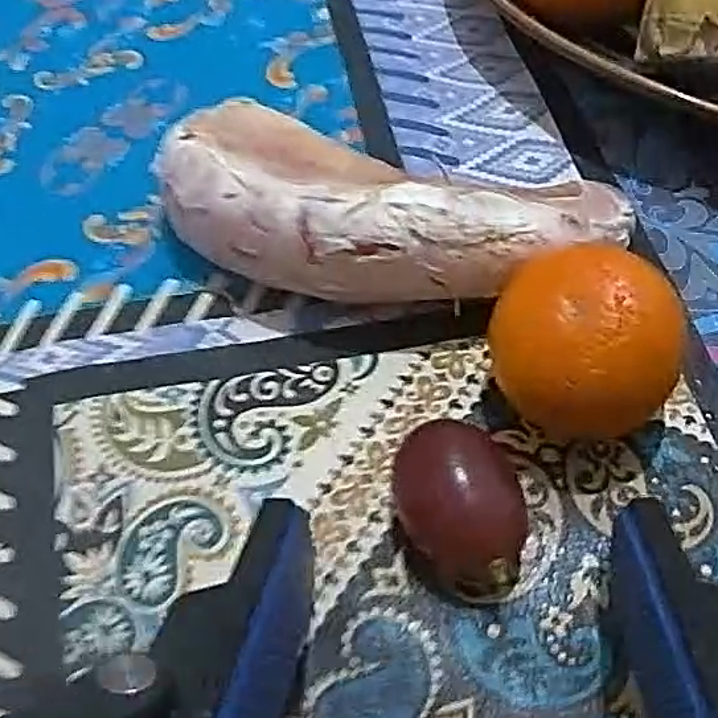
1. In the frame, is the orange near 583,336 to the right or to the left of the small dark red fruit near 451,479?
(A) right
(B) left
A
2. Is the orange near 583,336 narrow enough for fingers limited to a 1.5cm opening?
(A) No
(B) Yes
A
3. When the orange near 583,336 is moved to the small dark red fruit near 451,479, is the motion up or down in the image?
(A) up
(B) down
B
4. Is a finger opening of 4.6cm wide enough for the small dark red fruit near 451,479?
(A) No
(B) Yes
B
